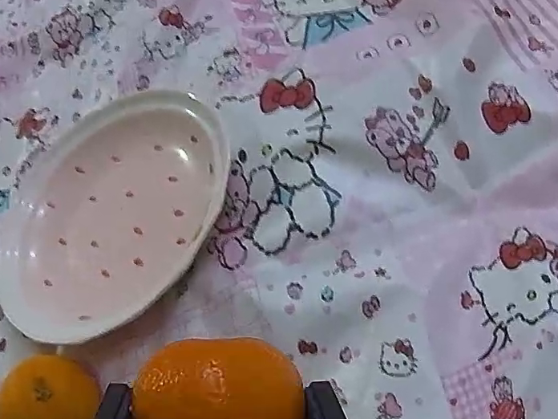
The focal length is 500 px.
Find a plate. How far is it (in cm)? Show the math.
Position in the image: (116, 210)
Opposite edges: (9, 319), (215, 113)
Span in the image = sqrt((215 - 9)**2 + (319 - 113)**2) = 291 px
Physical span ~ 19.6 cm
Distance from the camera = focal length * physical span / span in the image = 500 * 19.6 / 291 = 33.7 cm
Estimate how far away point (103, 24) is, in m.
0.48
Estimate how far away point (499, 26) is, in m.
0.23
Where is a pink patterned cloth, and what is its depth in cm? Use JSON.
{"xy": [539, 79], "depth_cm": 21.5}
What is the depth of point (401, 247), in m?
0.23
